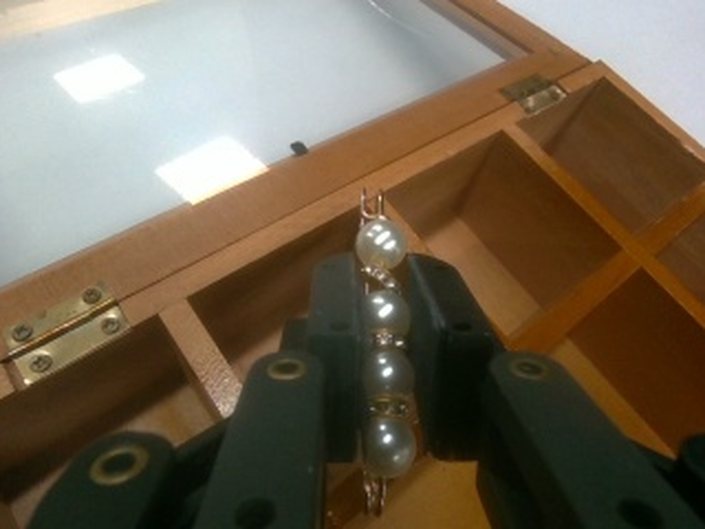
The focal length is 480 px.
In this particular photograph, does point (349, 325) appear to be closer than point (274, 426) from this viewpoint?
No

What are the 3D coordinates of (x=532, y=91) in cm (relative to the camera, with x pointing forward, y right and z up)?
(18.3, 6.8, 6.5)

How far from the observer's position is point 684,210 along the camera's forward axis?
16.7 cm

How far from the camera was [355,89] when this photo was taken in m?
0.230

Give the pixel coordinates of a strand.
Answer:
[382,353]

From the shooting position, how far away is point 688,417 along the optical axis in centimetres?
16.5

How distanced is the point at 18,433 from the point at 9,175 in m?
0.106

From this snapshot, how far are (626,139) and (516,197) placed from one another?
6.4 cm

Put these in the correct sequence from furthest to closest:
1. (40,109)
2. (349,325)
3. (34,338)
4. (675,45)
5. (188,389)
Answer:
(675,45) → (40,109) → (188,389) → (34,338) → (349,325)

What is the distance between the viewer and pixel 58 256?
164 millimetres

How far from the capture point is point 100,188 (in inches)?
7.03

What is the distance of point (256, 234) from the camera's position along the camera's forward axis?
0.128 m

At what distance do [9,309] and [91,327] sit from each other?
0.020 metres

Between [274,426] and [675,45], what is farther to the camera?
[675,45]

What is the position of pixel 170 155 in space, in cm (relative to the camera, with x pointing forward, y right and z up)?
(19.2, -7.4, 4.4)

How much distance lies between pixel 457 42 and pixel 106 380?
0.240 meters

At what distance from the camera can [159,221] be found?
0.420 ft

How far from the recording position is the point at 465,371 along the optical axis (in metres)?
0.077
